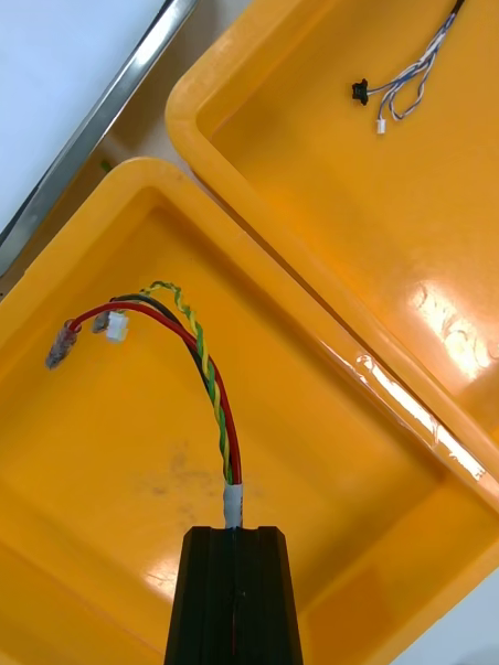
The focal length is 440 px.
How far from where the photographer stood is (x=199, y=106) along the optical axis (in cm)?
21.2

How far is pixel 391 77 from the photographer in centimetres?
28.0

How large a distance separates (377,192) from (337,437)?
0.179 m

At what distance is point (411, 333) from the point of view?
32.1 centimetres

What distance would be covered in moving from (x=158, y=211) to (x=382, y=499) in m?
0.277

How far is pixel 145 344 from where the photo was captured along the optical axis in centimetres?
30.1

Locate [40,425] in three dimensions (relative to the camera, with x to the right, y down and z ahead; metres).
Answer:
(-0.149, 0.066, 0.305)

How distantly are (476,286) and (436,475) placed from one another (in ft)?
0.493

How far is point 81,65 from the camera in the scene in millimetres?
257

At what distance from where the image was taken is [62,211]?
0.901 feet

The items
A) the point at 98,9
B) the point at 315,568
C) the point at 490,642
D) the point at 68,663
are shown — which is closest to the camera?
the point at 98,9

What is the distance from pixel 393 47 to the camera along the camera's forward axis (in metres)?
0.277

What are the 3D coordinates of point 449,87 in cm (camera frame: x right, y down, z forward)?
(13.1, -16.1, 28.5)

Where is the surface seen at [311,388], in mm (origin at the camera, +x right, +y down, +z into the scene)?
(46, 41, 322)

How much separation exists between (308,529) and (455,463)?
133 mm

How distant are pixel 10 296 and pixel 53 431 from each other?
125 mm

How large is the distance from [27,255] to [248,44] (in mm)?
179

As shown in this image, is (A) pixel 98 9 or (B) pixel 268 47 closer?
(B) pixel 268 47

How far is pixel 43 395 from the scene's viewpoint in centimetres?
30.0

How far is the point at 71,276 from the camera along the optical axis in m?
0.235

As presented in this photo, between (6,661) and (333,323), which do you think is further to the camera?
(6,661)

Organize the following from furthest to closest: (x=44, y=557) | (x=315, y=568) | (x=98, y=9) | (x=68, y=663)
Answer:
(x=315, y=568), (x=44, y=557), (x=68, y=663), (x=98, y=9)
